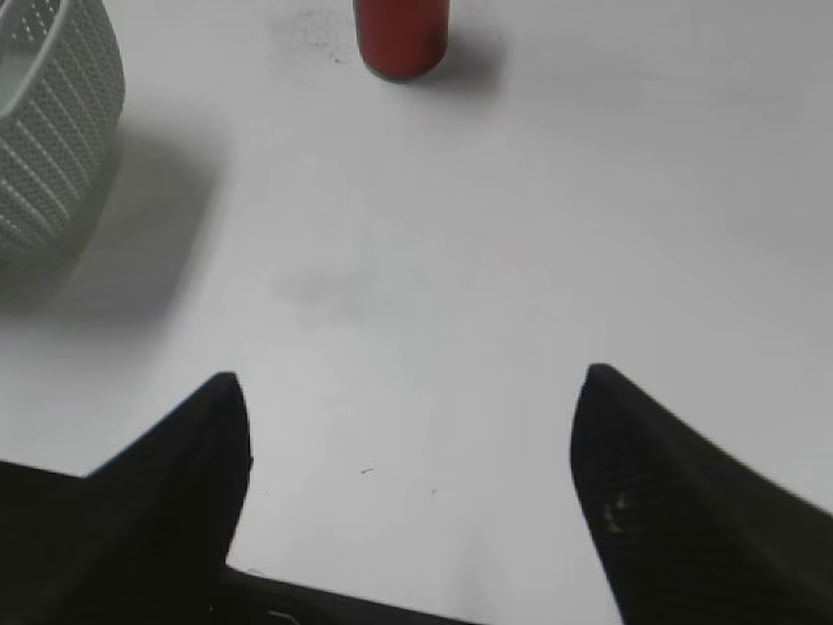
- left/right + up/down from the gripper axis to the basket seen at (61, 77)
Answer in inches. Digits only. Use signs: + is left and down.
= [5.5, -1.7]
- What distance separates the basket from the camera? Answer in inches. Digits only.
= 10.3
